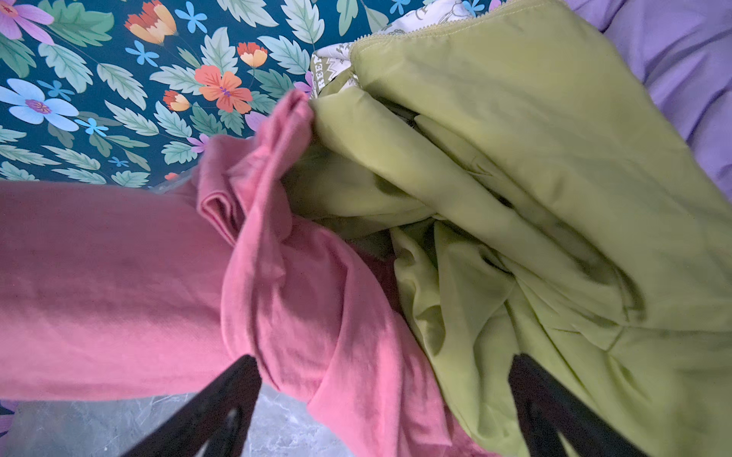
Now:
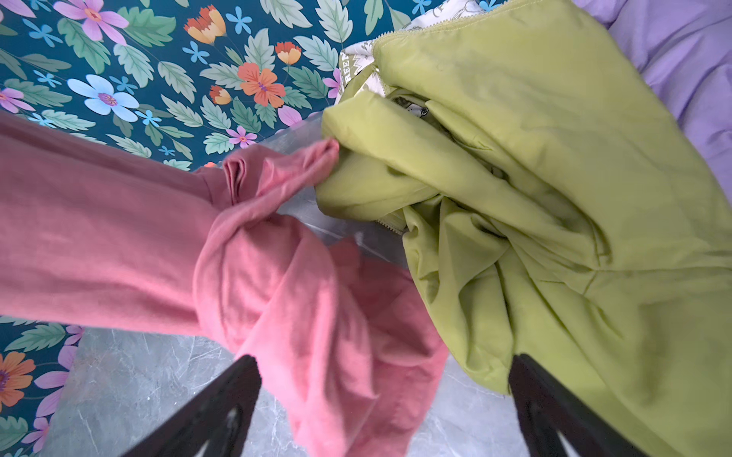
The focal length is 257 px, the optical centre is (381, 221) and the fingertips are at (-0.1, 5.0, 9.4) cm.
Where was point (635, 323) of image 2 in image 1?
[668, 388]
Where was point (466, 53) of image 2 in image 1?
[458, 63]
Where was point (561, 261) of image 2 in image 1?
[579, 310]
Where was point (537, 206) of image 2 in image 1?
[553, 243]
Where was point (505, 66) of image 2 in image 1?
[503, 80]
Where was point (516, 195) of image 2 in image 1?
[530, 228]
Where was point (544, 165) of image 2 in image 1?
[561, 199]
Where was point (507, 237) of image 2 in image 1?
[513, 274]
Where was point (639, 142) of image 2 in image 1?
[658, 176]
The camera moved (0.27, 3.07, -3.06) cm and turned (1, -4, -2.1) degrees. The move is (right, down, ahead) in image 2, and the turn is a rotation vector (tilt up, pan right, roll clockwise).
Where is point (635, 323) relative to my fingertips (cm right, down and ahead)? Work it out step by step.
Same point in image 1: (668, 388)
Lens distortion: small
Without the rotation = (668, 388) rotated by (-1, 4, 2.1) degrees = (709, 421)
Parallax in y = 421 - 323 = 98 px
Pixels from centre = 421 - 221 = 200 px
Depth = (focal length × move down - pixels from centre × move ahead) / parallax = (257 × 3.07 - 200 × (-3.06)) / 98 = (788.99 - (-612)) / 98 = 1400.99 / 98 = 14.3 cm
Right of the camera ≈ 14.1 cm
Down from the camera ≈ 5.4 cm
Offset = (right, down, depth) - fingertips = (14.1, 5.4, 14.3) - (-0.1, 5.0, 9.4) = (14.2, 0.4, 4.9) cm
Between the fingers? no
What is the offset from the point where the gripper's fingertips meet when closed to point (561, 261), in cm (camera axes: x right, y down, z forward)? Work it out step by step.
Same point in image 1: (579, 310)
Lens distortion: small
Without the rotation = (579, 310) rotated by (-1, 4, 2.1) degrees = (607, 329)
Parallax in y = 329 - 261 = 68 px
Pixels from centre = 329 - 221 = 108 px
Depth = (focal length × move down - pixels from centre × move ahead) / parallax = (257 × 3.07 - 108 × (-3.06)) / 68 = (788.99 - (-330.48)) / 68 = 1119.47 / 68 = 16.5 cm
Right of the camera = (x - centre x) × depth / focal length = (561 - 381) × 16.5 / 257 = 11.6 cm
Down from the camera = (y - centre y) × depth / focal length = (261 - 221) × 16.5 / 257 = 2.6 cm
Offset = (right, down, depth) - fingertips = (11.6, 2.6, 16.5) - (-0.1, 5.0, 9.4) = (11.7, -2.4, 7.1) cm
Between the fingers? no
